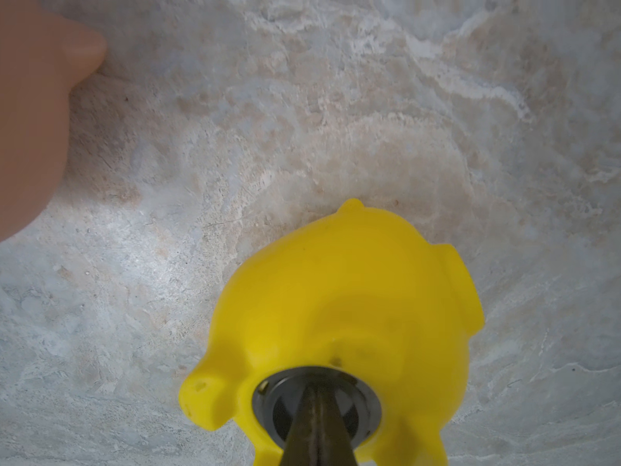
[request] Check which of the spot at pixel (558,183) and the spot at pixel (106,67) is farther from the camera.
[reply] spot at pixel (558,183)
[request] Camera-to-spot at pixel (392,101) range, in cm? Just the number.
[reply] 15.9
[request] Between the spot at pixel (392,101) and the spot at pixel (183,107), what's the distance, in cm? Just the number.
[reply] 12.0
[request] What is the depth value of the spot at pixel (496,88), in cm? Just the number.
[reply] 16.3
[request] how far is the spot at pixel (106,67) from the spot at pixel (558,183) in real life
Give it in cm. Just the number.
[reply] 28.9
